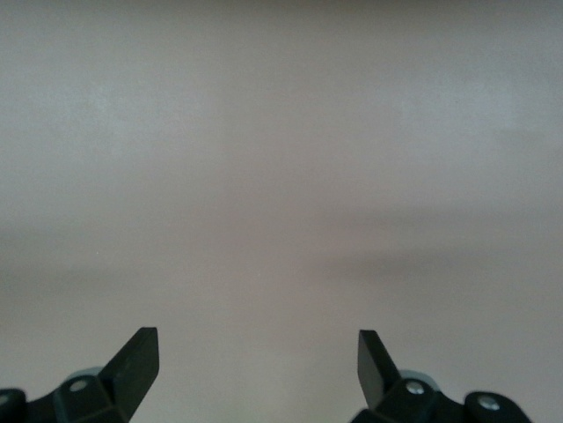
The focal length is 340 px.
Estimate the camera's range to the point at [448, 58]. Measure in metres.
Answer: Looks like 0.550m.
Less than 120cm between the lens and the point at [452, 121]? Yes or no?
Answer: yes
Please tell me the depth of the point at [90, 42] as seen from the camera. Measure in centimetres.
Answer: It's about 52.0cm away.
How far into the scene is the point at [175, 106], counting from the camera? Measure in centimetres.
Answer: Approximately 54.3cm.
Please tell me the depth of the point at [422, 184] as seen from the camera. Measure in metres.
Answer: Roughly 0.584m.
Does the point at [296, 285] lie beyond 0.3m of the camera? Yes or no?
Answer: yes
